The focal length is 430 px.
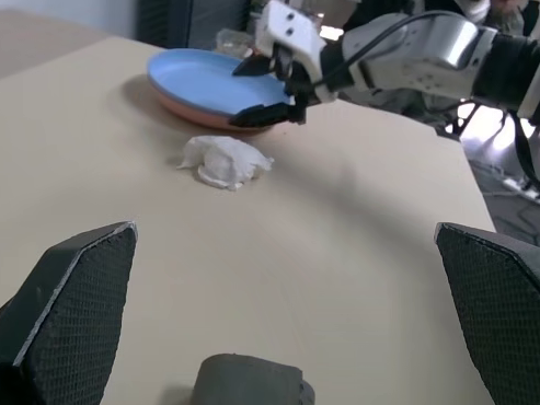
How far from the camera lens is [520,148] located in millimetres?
413

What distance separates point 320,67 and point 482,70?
13.8cm

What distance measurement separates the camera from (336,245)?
1.235ft

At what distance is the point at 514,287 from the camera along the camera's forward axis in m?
0.076

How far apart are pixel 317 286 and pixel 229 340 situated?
0.089m

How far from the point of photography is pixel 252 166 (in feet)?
1.366

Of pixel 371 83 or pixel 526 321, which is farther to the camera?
pixel 371 83

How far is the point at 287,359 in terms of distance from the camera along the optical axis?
0.871 ft

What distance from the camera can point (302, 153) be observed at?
0.507 m

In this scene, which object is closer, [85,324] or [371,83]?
[85,324]

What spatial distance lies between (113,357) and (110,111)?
44.9 centimetres

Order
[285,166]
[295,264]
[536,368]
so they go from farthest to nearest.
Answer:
[285,166], [295,264], [536,368]

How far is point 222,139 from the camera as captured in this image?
0.416 m

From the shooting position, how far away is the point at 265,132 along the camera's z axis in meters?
0.527

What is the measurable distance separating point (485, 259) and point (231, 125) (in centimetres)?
42.4

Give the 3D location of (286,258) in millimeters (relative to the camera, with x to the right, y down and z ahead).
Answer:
(13, 45, 346)

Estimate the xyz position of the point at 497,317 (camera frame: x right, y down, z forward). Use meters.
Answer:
(0.041, 0.021, 0.080)
